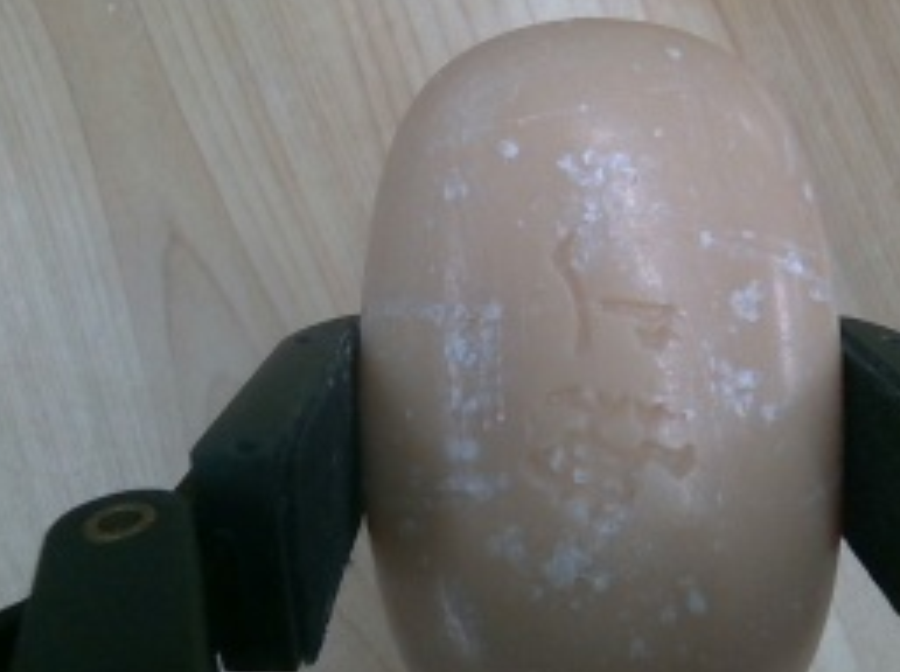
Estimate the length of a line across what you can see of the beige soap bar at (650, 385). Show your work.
Actual span ≈ 4.8 cm
Edge pixels: (362, 385), (838, 385)
Apparent span = 838 - 362 = 476 px
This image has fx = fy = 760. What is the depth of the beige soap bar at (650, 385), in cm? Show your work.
Distance from the camera = focal length × actual span / apparent span = 760 × 4.8 / 476 = 7.7 cm
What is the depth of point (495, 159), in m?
0.074
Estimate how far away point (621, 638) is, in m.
0.068
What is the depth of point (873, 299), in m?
0.162
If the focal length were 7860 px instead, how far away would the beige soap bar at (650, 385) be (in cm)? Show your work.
Distance from the camera = focal length × actual span / apparent span = 7860 × 4.8 / 476 = 79.3 cm
